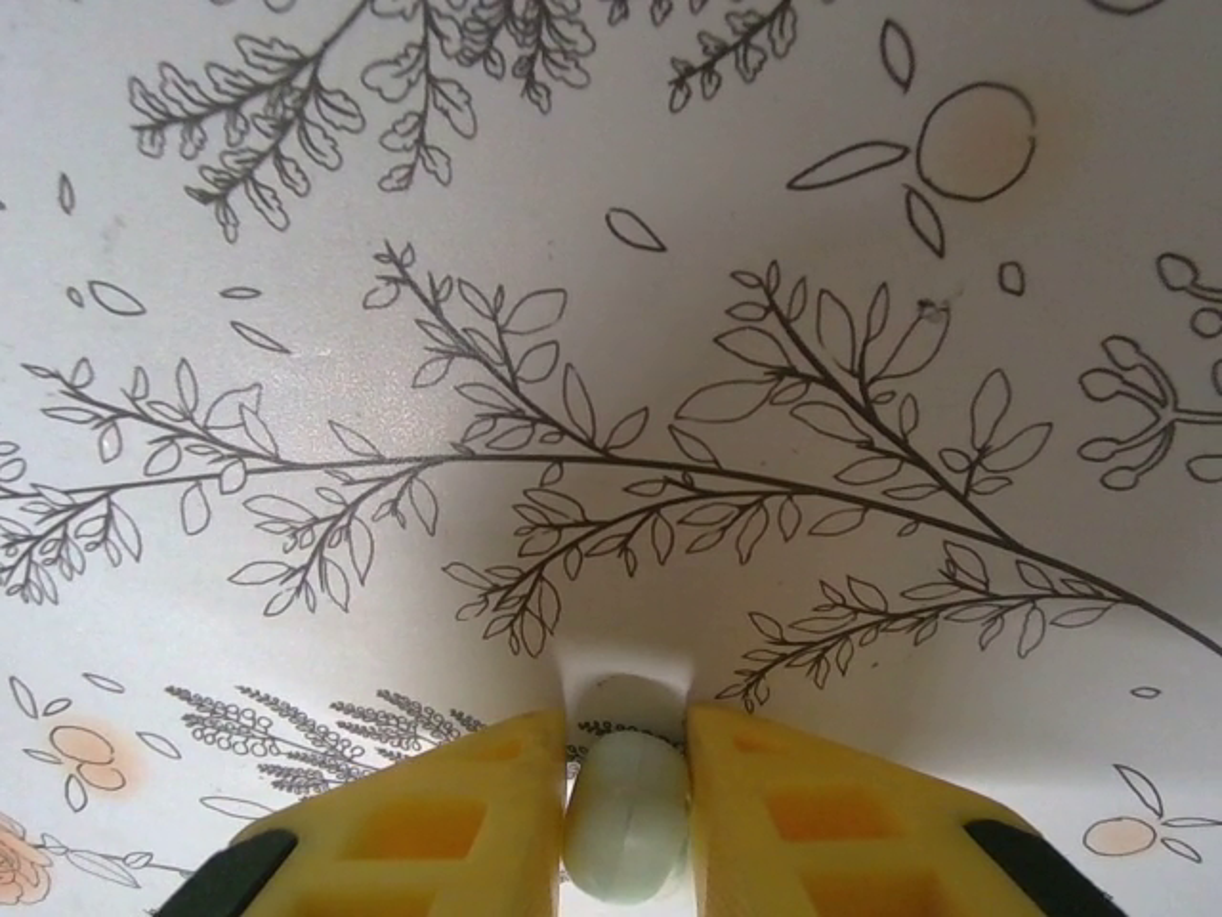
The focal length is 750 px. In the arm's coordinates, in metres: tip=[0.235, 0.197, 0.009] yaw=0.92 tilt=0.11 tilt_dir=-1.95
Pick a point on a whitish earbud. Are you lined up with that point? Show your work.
Whitish earbud: at (627, 831)
Going straight down, the gripper lands at: (626, 742)
Offset right in the image ~ 0.001 m
Offset up in the image ~ -0.002 m
Image right, in the arm's axes = (cos(yaw), sin(yaw)) = (cos(0.92), sin(0.92)) = (0.606, 0.796)
Image up, in the arm's axes = (-sin(yaw), cos(yaw)) = (-0.796, 0.606)
Move = offset right * image right + offset up * image up = 0.001 * (0.606, 0.796) + (-0.002) * (-0.796, 0.606) = (0.002, 0.000) m
Goal = tip + move = (0.235, 0.197) + (0.002, 0.000) = (0.237, 0.197) m
Distance to move = sqrt(0.002**2 + 0.000**2) = 0.002 m
Lined up (within 0.02 m)? 0.002 < 0.02, so yes
